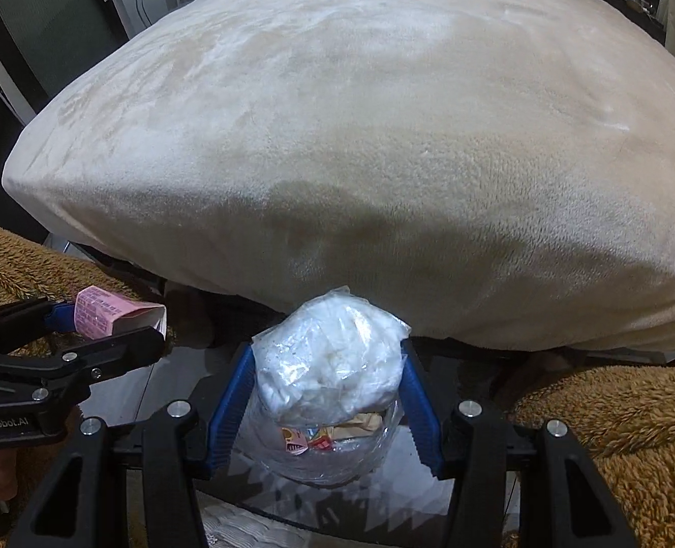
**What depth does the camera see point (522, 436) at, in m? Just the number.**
0.064

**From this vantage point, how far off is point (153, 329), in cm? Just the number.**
12.4

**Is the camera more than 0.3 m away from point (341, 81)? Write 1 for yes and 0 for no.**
0

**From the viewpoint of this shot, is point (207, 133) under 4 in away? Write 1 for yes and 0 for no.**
0

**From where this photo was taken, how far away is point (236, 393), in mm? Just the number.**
87

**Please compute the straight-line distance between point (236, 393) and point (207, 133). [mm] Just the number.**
174

